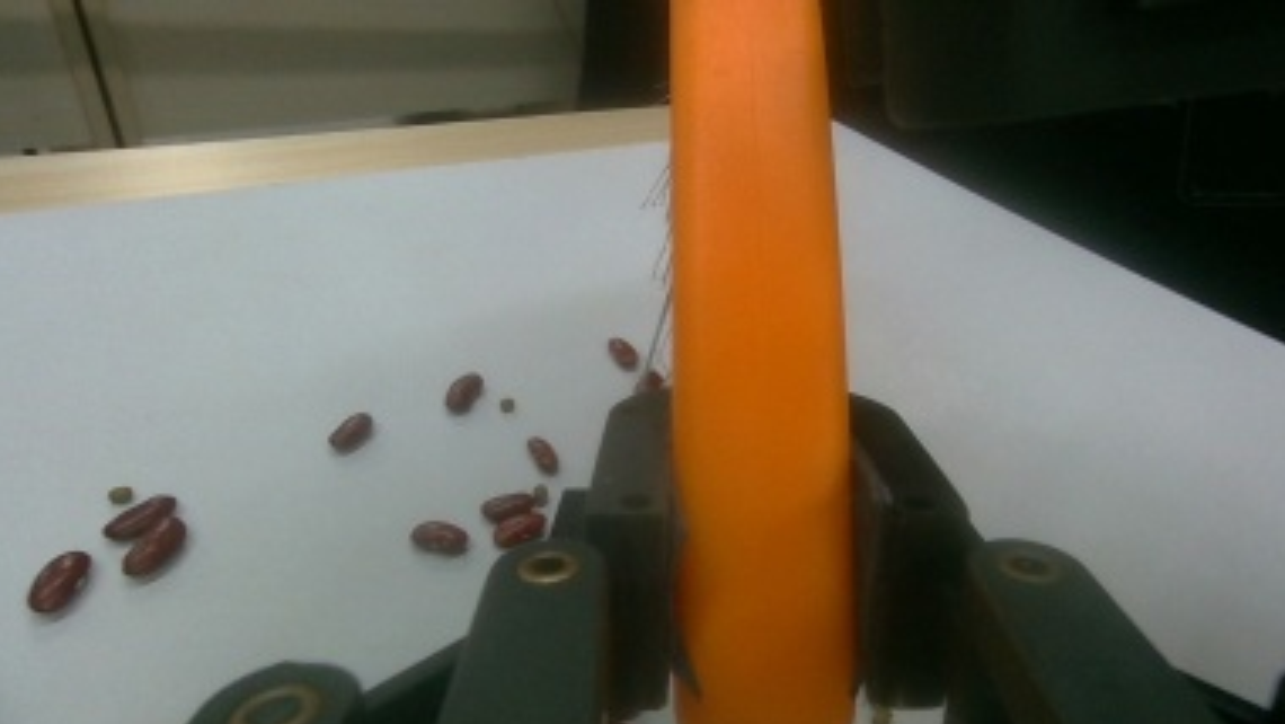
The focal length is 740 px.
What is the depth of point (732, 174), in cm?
8.6
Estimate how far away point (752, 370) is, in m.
0.084
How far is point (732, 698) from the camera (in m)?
0.081
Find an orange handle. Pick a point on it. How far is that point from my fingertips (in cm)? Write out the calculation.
Where the fingertips would meet: pixel (739, 454), depth: about 11.4 cm
Orange handle: pixel (759, 421), depth: about 8.3 cm
Forward = object depth - fingertip depth = 8.3 - 11.4 = -3.1 cm
Right of the fingertips: about 0.0 cm
Down from the fingertips: about -0.6 cm
Distance = sqrt(forward^2 + right^2 + down^2) = sqrt((-3.1)^2 + 0.0^2 + (-0.6)^2) = 3.2 cm
